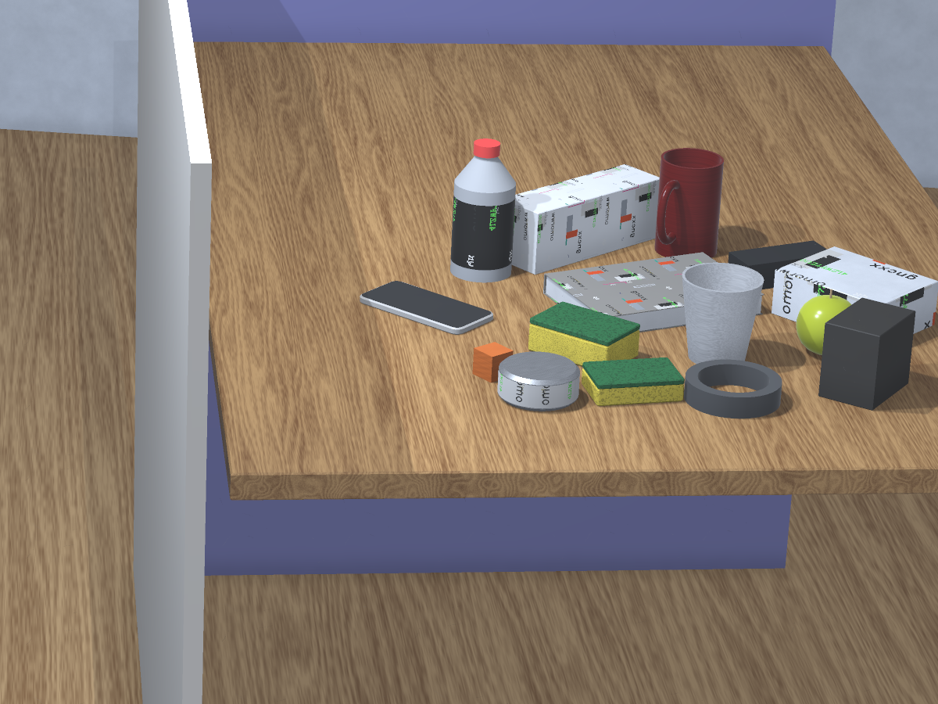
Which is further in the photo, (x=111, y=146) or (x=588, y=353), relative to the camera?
(x=111, y=146)

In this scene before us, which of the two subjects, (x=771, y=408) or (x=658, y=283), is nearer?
(x=771, y=408)

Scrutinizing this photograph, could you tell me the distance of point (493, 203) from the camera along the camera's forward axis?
3875mm

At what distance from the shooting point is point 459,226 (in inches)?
153.45

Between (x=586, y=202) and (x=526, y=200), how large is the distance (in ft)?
0.23

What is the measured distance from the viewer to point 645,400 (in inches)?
142.02

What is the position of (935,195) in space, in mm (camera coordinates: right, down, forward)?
(900, -303, 6665)

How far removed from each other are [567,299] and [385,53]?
93.7cm

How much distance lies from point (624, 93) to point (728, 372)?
979 mm

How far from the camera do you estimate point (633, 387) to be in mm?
3600

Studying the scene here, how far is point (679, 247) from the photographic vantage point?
13.114 ft

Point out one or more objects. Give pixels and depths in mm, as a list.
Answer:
- sponge [632,381]: 3598 mm
- can [538,381]: 3565 mm

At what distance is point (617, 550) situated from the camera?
5.07m

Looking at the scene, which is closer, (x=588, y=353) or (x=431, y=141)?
(x=588, y=353)

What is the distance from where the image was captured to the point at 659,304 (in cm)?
380.6

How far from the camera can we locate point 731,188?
4242 millimetres

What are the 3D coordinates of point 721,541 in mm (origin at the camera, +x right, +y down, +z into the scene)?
(371, 279, 5083)

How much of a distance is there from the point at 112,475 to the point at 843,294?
5.957 feet
